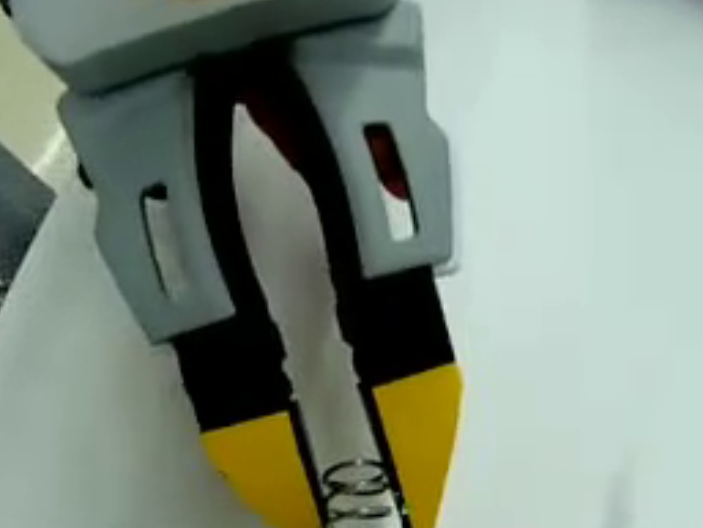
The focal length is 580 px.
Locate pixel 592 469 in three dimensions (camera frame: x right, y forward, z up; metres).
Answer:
(0.086, 0.183, -0.071)

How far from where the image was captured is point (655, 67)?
11.49 inches

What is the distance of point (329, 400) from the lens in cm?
19.0

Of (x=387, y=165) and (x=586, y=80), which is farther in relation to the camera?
(x=586, y=80)

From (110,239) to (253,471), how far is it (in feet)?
0.198

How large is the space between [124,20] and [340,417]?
0.140 m

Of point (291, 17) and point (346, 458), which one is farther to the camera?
point (346, 458)

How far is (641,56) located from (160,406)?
1.020ft

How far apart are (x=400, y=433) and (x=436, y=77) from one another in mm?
193

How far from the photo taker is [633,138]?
0.854 feet

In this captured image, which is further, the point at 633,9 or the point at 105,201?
the point at 633,9

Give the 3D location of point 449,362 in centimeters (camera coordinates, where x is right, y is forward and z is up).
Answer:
(2.1, 12.3, -2.1)

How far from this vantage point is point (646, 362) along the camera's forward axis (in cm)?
20.4

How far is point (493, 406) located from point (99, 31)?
0.166m

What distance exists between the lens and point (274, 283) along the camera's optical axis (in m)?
0.209

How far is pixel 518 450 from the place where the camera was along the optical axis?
0.185m

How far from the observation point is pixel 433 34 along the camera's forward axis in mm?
282

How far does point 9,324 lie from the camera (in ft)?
0.646

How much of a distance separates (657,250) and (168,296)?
0.673 ft

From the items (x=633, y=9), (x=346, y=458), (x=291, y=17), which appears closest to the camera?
(x=291, y=17)

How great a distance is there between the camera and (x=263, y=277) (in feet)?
0.690

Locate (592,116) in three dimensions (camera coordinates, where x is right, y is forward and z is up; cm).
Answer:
(11.7, 26.4, 7.7)

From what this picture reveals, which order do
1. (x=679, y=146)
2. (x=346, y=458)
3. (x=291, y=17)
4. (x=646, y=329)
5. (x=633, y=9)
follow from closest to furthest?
(x=291, y=17) < (x=346, y=458) < (x=646, y=329) < (x=679, y=146) < (x=633, y=9)
